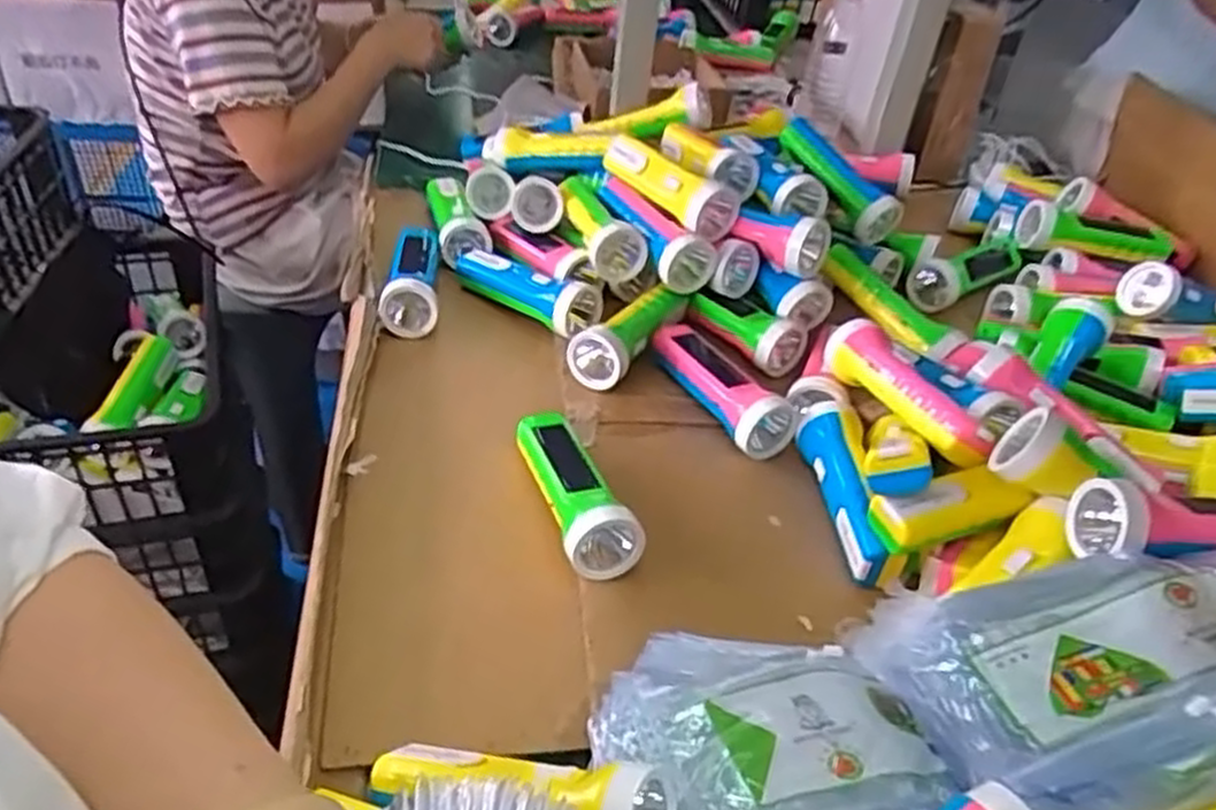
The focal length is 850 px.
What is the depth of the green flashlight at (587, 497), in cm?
63.6
